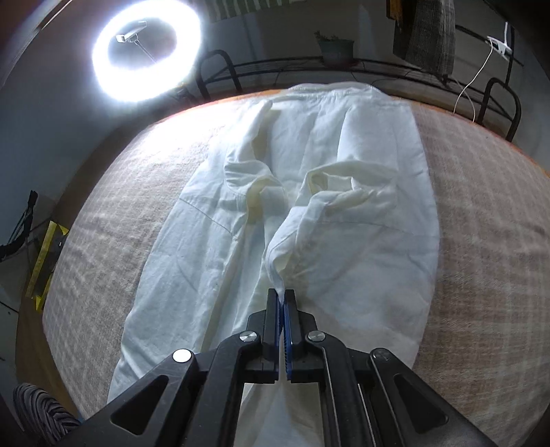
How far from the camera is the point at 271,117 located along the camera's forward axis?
0.259 m

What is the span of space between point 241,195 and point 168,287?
4.10 inches

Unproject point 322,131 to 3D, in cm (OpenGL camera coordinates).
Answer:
(5.4, 12.4, -22.0)

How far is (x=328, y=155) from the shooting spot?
201 millimetres

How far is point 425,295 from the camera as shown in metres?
0.114

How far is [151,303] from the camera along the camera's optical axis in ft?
0.526

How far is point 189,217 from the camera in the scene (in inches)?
7.95

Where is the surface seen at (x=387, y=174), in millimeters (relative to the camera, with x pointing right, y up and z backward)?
(97, 56, -162)

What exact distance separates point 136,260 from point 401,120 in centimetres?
36.2

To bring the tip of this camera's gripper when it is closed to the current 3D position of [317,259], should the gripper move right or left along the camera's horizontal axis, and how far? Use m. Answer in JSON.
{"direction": "right", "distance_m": 0.025}

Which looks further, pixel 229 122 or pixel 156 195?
pixel 229 122

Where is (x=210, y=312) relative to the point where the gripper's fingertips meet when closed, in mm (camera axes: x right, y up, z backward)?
(-50, -18, -15)

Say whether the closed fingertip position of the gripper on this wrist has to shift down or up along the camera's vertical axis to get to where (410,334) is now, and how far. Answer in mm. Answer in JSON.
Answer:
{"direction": "down", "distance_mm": 25}

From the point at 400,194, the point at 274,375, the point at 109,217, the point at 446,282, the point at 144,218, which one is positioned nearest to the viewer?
the point at 274,375

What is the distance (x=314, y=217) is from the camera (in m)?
0.135

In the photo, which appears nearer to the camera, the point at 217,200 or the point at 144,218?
the point at 217,200

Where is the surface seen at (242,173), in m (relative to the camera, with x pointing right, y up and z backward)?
(-0.033, 0.063, -0.200)

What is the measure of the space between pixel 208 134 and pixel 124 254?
0.217 meters

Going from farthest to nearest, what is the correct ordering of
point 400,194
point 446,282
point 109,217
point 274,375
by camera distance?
point 109,217, point 400,194, point 446,282, point 274,375

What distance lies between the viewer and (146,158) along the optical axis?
335 mm

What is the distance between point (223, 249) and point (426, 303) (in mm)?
159

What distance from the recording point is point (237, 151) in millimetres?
216

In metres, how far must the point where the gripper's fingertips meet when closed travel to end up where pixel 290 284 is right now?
0.011

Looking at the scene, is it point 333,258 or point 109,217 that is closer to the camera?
point 333,258

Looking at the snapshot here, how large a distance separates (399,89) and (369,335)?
1361 mm

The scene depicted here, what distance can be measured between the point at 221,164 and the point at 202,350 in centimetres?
19.4

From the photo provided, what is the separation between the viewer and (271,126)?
24.7 centimetres
